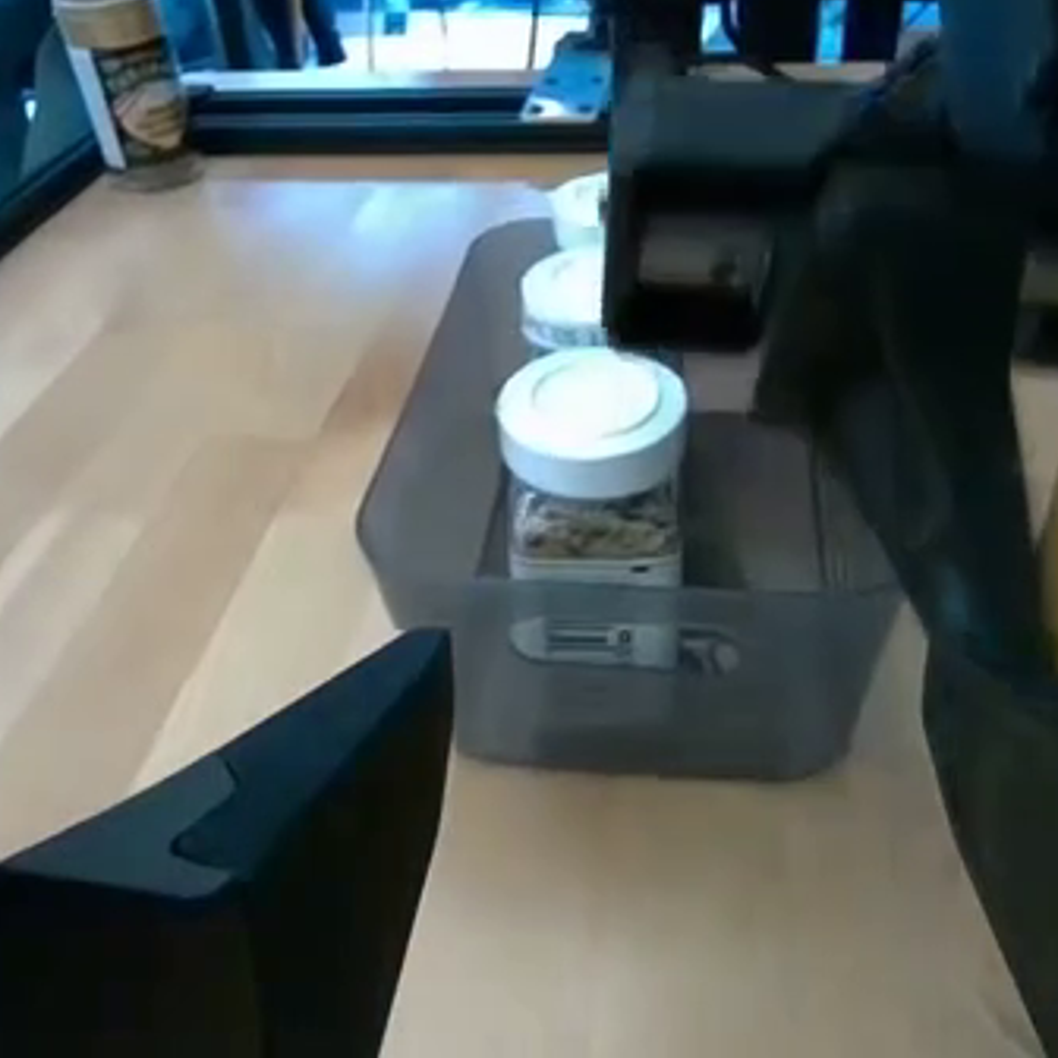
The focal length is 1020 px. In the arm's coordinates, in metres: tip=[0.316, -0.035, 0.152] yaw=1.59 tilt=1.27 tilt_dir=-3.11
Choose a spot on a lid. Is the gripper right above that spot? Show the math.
Lid: pixel (590, 407)
Where the gripper would land: below the image
Offset right in the image ≈ -0.008 m
Offset up in the image ≈ 0.127 m
Image right, in the arm's axes = (cos(yaw), sin(yaw)) = (cos(1.59), sin(1.59)) = (-0.019, 1.000)
Image up, in the arm's axes = (-sin(yaw), cos(yaw)) = (-1.000, -0.019)
Move = offset right · image right + offset up · image up = -0.008 · (-0.019, 1.000) + 0.127 · (-1.000, -0.019) = (-0.127, -0.010) m
Goal = tip + move = (0.316, -0.035) + (-0.127, -0.010) = (0.189, -0.045) m
Distance to move = √((-0.127)² + (-0.010)²) = 0.127 m
Lined up (within 0.02 m)? 0.127 ≥ 0.02, so no
